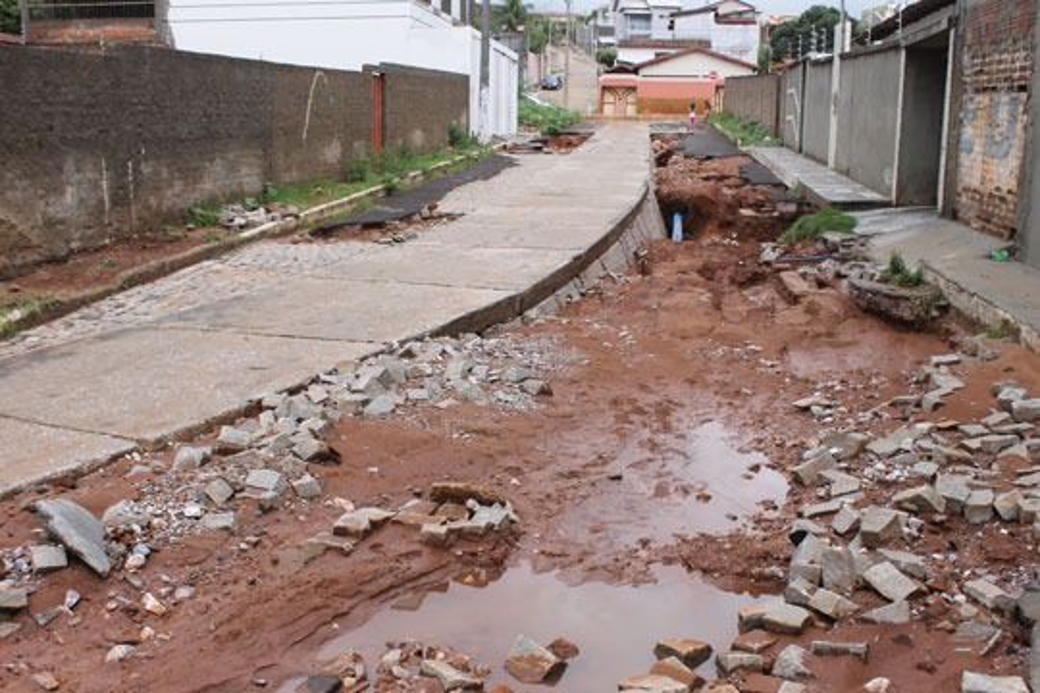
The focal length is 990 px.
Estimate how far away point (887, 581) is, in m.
3.557
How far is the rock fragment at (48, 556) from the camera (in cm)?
362.1
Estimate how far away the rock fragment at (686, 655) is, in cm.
337.9
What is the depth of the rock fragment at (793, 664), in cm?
315.6
